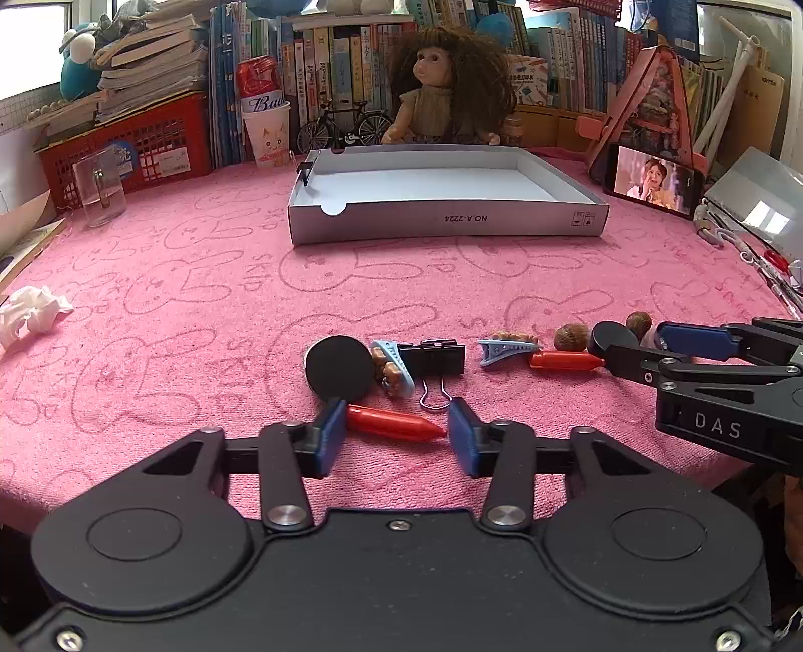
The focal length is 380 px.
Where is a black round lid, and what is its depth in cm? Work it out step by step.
Pixel: (339, 365)
Edge pixels: (304, 369), (373, 369)
Size in the image = 373 - 304 = 69 px
True size ≈ 3.3 cm
Depth = focal length * true size / size in the image = 380 * 3.3 / 69 = 18.2 cm
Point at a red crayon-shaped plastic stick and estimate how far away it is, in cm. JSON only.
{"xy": [570, 360], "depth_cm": 19.0}
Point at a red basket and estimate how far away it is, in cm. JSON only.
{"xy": [163, 141], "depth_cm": 49.8}
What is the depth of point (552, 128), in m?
0.605
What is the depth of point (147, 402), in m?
0.172
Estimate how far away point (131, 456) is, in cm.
14.3
